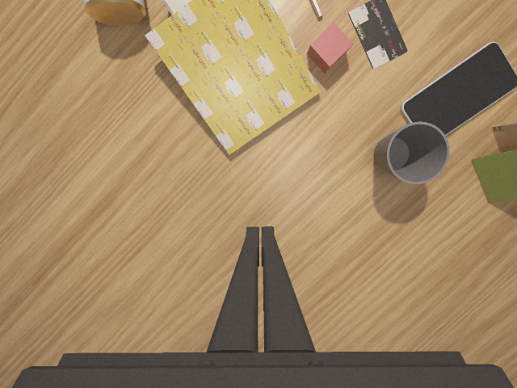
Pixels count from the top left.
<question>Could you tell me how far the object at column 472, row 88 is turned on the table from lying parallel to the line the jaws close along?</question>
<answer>35°</answer>
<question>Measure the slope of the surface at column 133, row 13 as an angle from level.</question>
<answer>90°</answer>
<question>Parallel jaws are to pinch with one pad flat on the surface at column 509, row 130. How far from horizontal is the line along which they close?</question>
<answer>0°</answer>
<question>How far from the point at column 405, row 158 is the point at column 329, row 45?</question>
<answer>194 millimetres</answer>
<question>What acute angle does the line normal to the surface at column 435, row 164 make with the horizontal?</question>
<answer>9°</answer>
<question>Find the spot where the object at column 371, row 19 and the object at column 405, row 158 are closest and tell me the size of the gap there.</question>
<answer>97 millimetres</answer>
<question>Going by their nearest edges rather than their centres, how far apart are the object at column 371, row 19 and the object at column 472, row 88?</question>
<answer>56 millimetres</answer>
